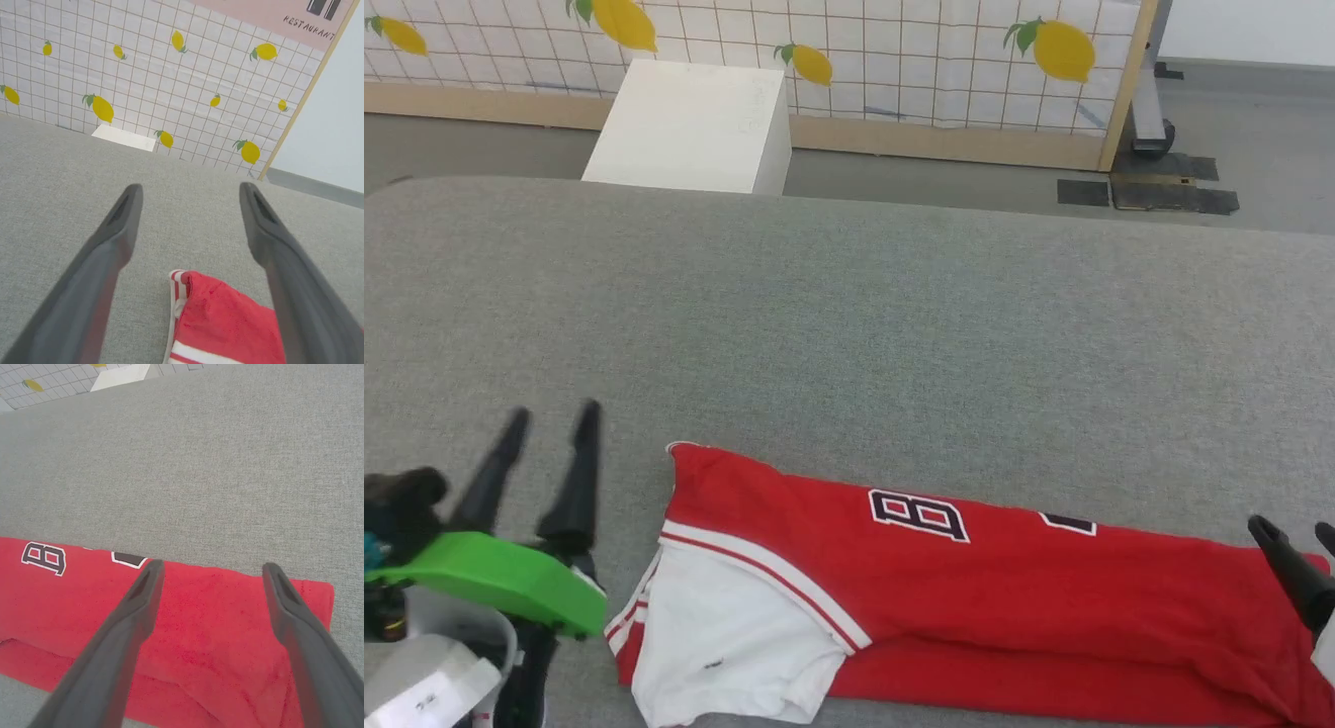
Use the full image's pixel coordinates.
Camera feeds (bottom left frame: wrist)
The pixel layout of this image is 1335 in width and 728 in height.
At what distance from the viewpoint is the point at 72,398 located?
43.9cm

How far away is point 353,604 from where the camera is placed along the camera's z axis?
0.161m

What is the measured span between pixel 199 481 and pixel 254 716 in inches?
7.82

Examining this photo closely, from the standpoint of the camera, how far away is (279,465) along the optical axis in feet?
0.734

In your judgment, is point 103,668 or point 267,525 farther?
point 267,525

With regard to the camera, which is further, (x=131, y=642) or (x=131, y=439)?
(x=131, y=439)

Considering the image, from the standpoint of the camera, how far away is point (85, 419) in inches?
14.95

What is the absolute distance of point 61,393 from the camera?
3.416 feet

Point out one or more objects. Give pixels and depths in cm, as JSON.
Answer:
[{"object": "red cloth", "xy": [209, 626], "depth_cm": 18.1}]

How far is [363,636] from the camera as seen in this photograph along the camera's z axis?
153mm

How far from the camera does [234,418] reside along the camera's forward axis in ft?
0.885

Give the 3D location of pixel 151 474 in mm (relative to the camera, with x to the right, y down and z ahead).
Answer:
(-32, -78, 277)

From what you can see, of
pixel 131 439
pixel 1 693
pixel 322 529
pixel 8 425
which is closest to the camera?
pixel 322 529

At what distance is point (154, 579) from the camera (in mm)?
95

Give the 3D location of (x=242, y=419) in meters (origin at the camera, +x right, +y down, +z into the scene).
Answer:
(0.066, -0.137, 0.265)

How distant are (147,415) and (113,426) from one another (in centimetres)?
5.1

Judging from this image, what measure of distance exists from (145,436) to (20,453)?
9.01 inches

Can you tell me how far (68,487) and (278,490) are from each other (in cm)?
24.7
